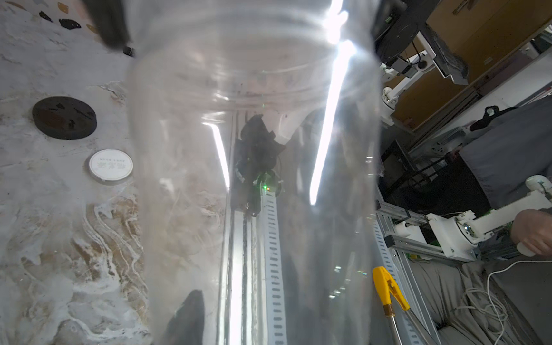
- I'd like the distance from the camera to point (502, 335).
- 668 mm
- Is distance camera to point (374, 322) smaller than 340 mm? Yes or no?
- no
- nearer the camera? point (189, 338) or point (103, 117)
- point (189, 338)
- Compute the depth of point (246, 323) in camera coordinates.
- 74 mm
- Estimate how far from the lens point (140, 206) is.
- 359 mm
